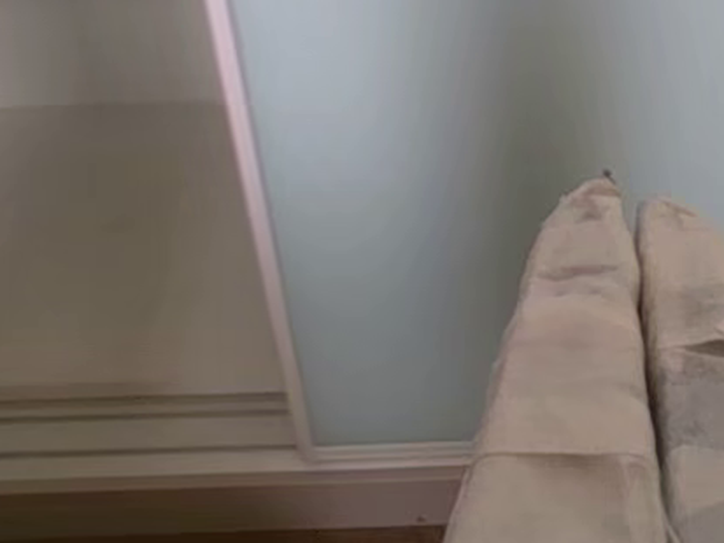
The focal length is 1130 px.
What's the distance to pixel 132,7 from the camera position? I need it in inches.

48.8

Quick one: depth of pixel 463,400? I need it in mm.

857

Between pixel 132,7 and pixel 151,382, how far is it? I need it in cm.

45.3

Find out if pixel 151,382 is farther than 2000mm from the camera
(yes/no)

no

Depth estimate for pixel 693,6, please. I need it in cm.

64.0

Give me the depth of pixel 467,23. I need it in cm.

66.3

